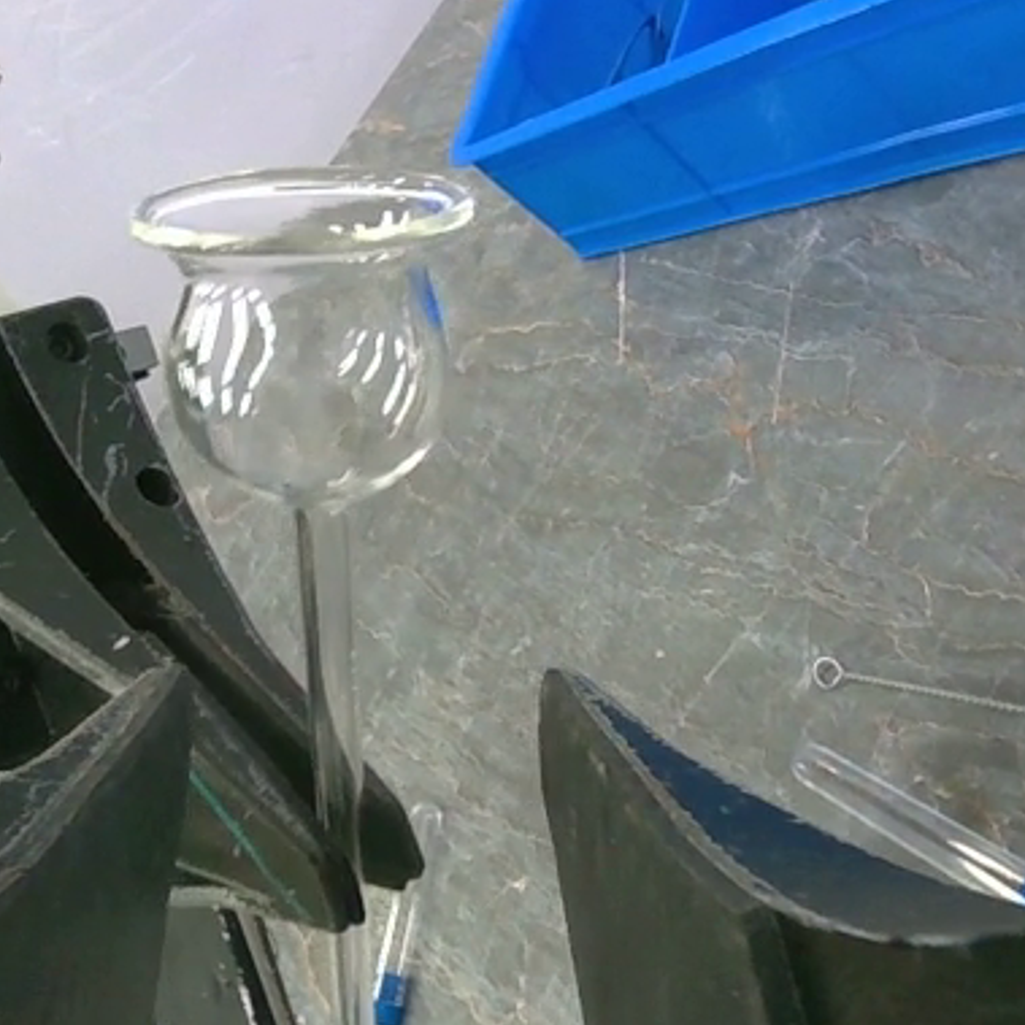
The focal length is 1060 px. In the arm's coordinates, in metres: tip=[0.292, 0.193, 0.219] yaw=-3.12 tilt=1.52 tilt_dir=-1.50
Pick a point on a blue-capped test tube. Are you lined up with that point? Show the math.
Blue-capped test tube: at (393, 996)
Going straight down, the gripper lands at: (365, 693)
Offset right in the picture: about -0.199 m (measured in the arm's xy plane; from this camera angle, the point appears right of the landing spot)
Offset up in the picture: about 0.028 m (measured in the arm's xy plane; from this camera angle, the point appears below the landing spot)
Picture right, in the arm's axes = (cos(yaw), sin(yaw)) = (cos(-3.12), sin(-3.12)) = (-1.000, -0.022)
Picture up, in the arm's axes = (-sin(yaw), cos(yaw)) = (0.022, -1.000)
Move = offset right * picture right + offset up * picture up = -0.199 * (-1.000, -0.022) + 0.028 * (0.022, -1.000) = (0.200, -0.024) m
Goal = tip + move = (0.292, 0.193) + (0.200, -0.024) = (0.492, 0.169) m
Distance to move = sqrt(0.200^2 + (-0.024)^2) = 0.201 m
Lined up (within 0.02 m)? 0.201 >= 0.02, so no
